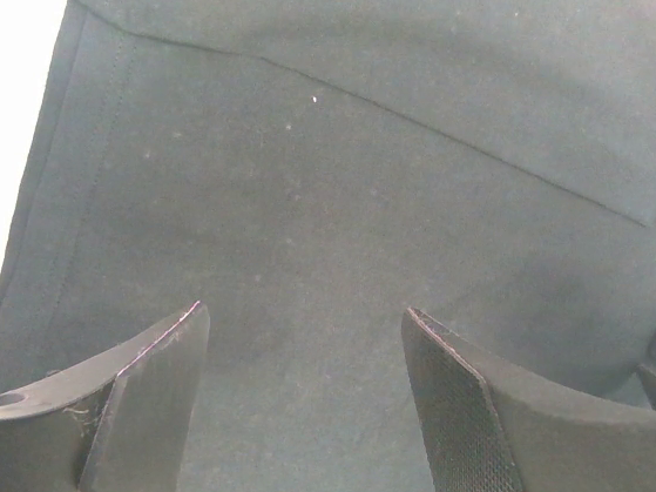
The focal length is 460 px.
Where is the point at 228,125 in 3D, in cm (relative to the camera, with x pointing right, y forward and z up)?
(-4.2, 19.4, 5.1)

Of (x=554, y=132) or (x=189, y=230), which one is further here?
(x=554, y=132)

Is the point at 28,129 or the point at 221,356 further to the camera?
the point at 221,356

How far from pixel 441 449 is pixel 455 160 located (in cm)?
16.2

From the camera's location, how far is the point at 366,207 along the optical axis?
0.227 m

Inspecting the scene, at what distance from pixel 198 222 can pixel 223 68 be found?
0.213 ft

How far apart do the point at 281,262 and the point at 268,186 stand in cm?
3.7

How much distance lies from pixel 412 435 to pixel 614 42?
0.795ft

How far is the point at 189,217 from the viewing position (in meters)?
0.199

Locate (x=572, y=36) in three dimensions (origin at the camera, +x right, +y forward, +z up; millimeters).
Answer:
(121, 236, 104)

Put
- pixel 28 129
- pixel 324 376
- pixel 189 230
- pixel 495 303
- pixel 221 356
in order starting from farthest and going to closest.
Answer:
pixel 495 303 → pixel 324 376 → pixel 221 356 → pixel 189 230 → pixel 28 129

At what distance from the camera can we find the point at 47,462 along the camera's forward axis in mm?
58

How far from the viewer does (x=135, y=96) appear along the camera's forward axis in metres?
0.179

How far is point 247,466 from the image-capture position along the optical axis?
0.247 m

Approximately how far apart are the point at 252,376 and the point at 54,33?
171 millimetres

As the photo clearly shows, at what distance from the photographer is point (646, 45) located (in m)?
0.252

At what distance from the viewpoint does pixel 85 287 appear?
0.631 ft

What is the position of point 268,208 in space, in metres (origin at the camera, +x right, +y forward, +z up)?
(-0.027, 0.210, 0.017)

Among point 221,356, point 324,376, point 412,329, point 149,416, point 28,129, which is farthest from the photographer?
point 324,376

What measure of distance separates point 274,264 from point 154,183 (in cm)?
6.5

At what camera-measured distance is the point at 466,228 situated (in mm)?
249

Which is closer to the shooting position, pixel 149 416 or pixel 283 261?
pixel 149 416

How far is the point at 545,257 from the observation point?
0.898 ft
